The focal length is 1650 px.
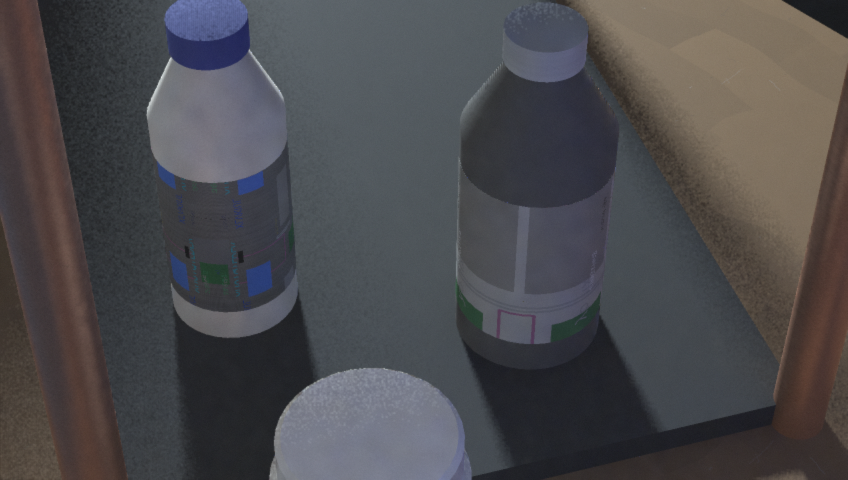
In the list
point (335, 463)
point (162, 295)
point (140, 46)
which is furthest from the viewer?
point (140, 46)

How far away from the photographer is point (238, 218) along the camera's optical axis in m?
0.631

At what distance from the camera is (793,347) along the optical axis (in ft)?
2.045

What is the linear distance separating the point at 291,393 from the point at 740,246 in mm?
217

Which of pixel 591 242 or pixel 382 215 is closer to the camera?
pixel 591 242

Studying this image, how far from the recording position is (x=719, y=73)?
0.824 meters

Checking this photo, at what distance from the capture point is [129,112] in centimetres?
78.1

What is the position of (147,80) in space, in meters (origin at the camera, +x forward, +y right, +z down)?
(0.799, -0.134, -0.077)

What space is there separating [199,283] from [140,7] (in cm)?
23.8

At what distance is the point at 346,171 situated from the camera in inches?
29.54

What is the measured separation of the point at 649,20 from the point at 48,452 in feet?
1.284

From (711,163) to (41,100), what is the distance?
40.8 cm

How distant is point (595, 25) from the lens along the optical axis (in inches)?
33.59

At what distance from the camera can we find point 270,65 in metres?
0.808

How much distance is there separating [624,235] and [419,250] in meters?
0.090

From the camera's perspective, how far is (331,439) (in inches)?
19.77

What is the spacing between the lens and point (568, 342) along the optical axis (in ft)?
2.157

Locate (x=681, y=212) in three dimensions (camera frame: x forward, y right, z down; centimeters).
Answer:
(73.1, 11.4, -1.2)

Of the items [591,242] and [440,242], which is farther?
[440,242]

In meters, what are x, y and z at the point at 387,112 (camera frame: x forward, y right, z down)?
(0.781, -0.017, -0.060)

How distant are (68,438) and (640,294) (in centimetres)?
26.5

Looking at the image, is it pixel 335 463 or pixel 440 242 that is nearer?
pixel 335 463

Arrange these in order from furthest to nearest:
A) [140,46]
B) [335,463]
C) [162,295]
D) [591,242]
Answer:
[140,46] → [162,295] → [591,242] → [335,463]
